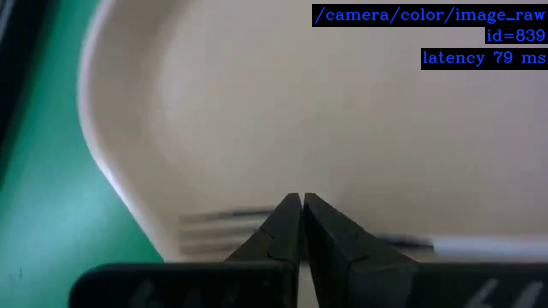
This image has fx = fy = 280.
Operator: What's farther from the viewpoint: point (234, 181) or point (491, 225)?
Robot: point (234, 181)
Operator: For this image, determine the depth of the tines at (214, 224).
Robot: 5.4 inches
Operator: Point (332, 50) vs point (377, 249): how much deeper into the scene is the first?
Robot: 2.5 inches
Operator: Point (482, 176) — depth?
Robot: 4.1 inches
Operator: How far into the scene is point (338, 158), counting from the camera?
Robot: 4.9 inches
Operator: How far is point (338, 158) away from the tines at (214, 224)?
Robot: 2.7 inches
